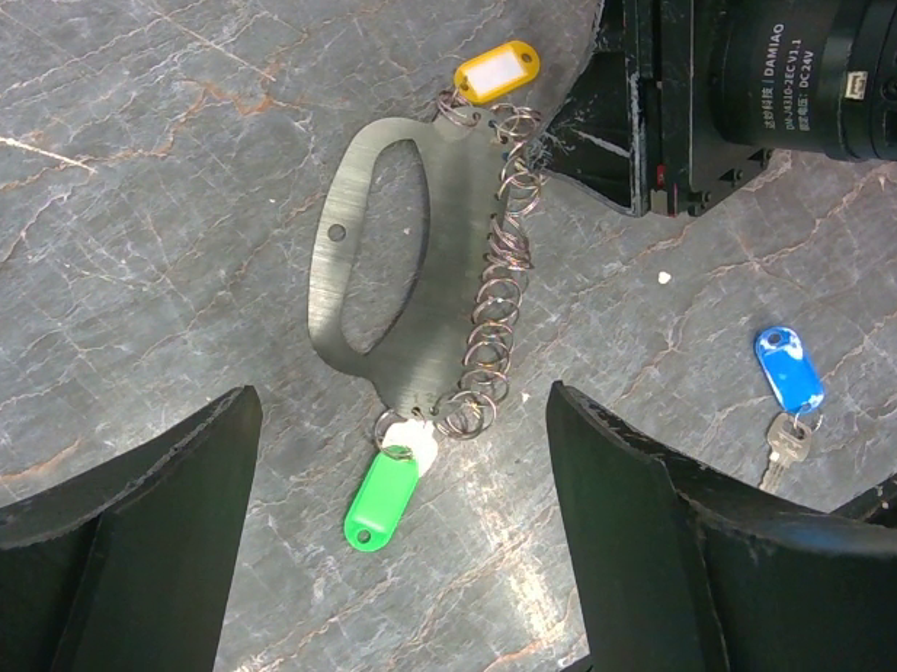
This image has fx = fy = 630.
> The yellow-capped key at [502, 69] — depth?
12.2 inches.
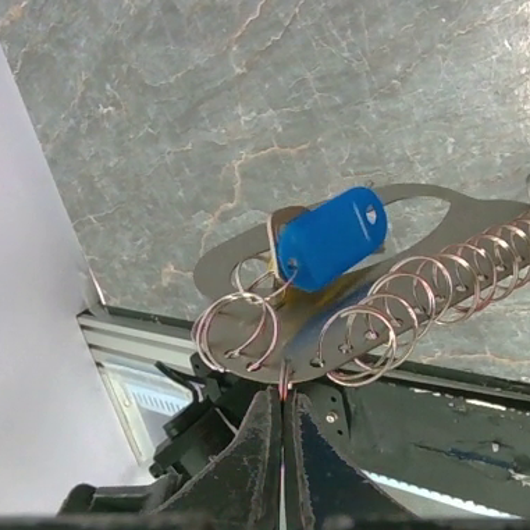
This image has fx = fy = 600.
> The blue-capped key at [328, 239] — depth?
7.3 inches.
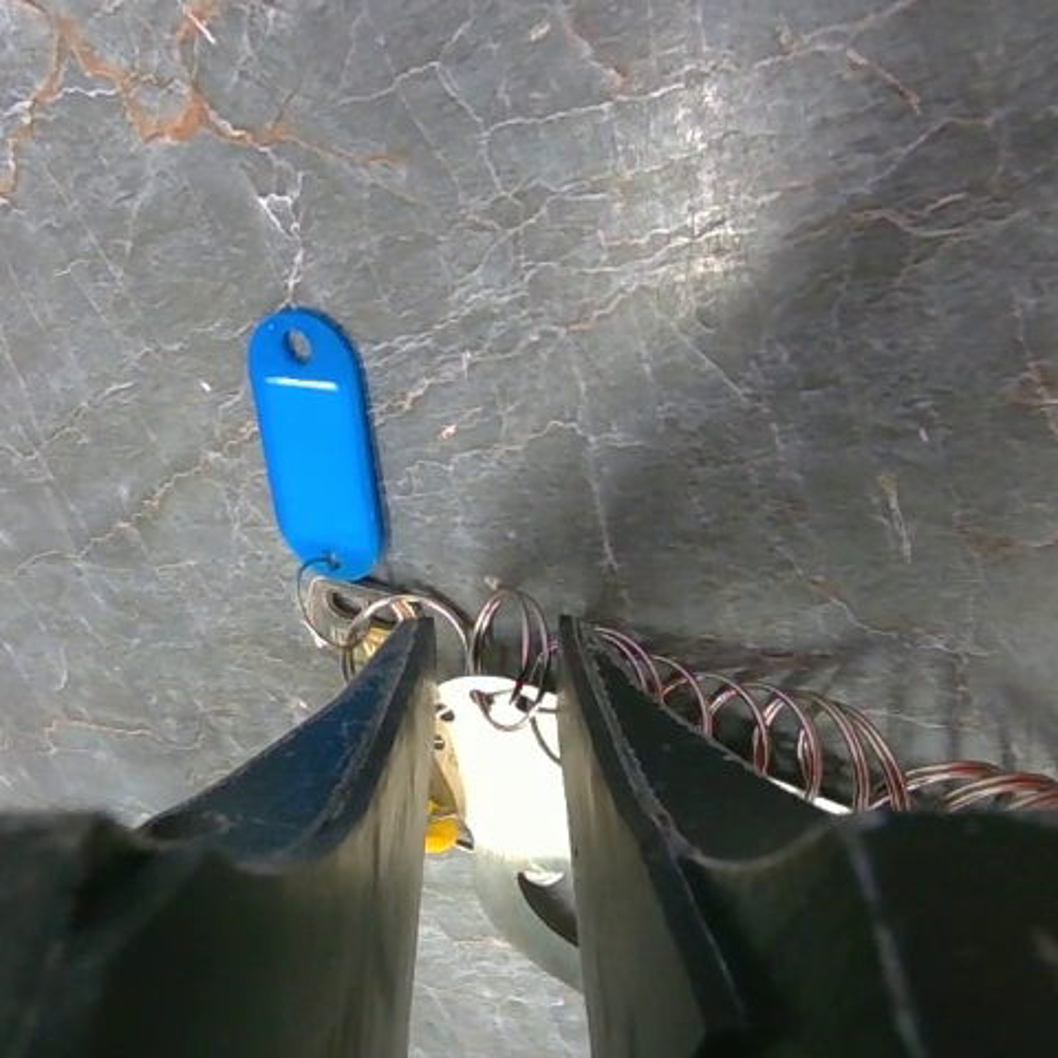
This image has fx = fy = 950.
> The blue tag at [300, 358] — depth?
6.2 inches.
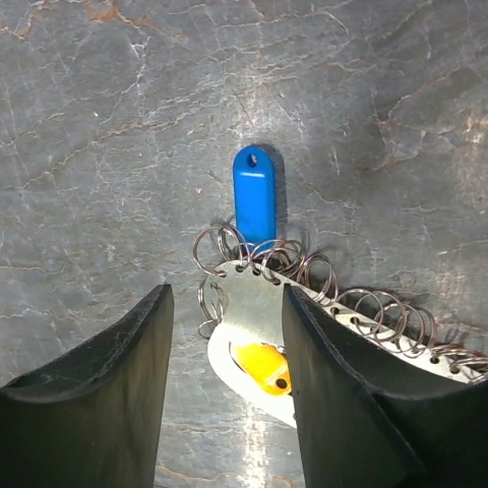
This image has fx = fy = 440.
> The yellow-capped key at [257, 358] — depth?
8.9 inches.
